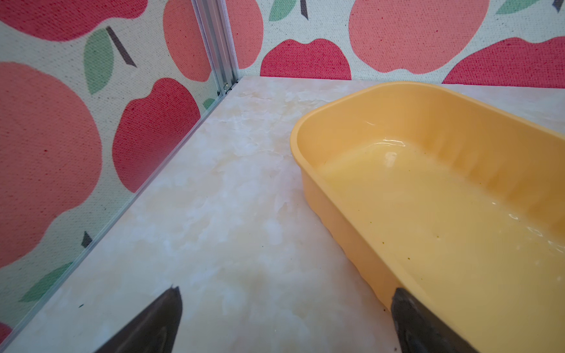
The distance between the camera and the point at 82,105 comes out to 0.233 m.
The point at 186,172 appears at a camera distance of 0.255 m.
The image puts the point at 56,27 at a depth of 0.205 m.
By my estimate, the point at 380,314 is 0.145 m from the camera.
Between the point at 247,108 and the point at 289,49, the object deeper in the scene is the point at 289,49.
From the lens, the point at 168,62 is about 0.335 m away.
